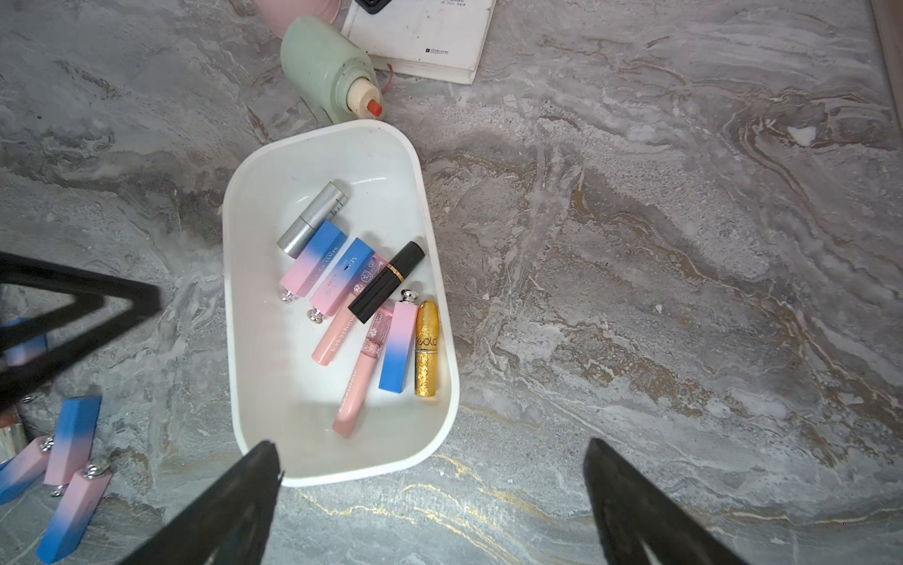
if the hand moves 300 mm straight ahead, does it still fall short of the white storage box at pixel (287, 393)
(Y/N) N
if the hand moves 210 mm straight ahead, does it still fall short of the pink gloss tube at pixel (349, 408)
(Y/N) N
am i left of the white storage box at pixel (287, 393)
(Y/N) N
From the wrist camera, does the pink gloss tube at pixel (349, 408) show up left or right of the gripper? Left
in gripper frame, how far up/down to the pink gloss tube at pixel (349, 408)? 126 mm down
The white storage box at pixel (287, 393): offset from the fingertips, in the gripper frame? 133 mm left; 121 mm down; 145 mm forward
